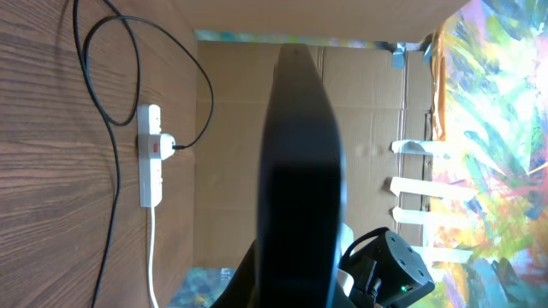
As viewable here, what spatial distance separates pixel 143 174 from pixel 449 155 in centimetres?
101.7

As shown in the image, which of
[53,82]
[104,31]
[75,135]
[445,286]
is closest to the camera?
[53,82]

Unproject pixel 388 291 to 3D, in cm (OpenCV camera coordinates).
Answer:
(10.7, 12.9, 26.0)

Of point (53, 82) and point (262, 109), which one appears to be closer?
point (53, 82)

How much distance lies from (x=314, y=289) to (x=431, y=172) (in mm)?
1117

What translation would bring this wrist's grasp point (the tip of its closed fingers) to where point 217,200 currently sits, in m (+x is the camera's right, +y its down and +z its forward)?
(-0.202, 0.130, 0.897)

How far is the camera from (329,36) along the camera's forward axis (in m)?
0.935

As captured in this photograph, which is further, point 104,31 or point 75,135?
point 104,31

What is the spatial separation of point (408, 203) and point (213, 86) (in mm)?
823

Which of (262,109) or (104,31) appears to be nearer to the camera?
(104,31)

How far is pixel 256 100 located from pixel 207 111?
175 millimetres

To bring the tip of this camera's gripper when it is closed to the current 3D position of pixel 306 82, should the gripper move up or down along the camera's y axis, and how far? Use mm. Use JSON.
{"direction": "up", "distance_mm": 54}

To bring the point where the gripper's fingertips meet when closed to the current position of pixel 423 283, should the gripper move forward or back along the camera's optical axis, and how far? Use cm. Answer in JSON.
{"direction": "forward", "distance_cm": 16.4}

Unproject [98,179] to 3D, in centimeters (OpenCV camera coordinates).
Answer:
(-26.4, 3.7, 41.4)

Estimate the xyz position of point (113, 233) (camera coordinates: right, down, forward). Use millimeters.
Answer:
(-269, 132, 459)

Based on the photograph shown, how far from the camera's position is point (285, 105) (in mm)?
68

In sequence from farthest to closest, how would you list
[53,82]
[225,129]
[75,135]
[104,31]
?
1. [225,129]
2. [104,31]
3. [75,135]
4. [53,82]

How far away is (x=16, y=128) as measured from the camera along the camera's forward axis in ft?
0.899

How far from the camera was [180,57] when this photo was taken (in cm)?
77.6

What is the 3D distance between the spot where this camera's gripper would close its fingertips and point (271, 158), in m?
0.053

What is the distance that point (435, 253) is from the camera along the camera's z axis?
3.414 feet

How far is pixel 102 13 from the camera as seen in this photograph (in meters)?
0.407

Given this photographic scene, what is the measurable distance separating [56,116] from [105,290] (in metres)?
0.285

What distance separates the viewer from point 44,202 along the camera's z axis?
31.2cm

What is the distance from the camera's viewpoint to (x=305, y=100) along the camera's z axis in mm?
70

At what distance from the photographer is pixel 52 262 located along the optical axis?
32.6cm

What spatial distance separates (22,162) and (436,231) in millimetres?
1179
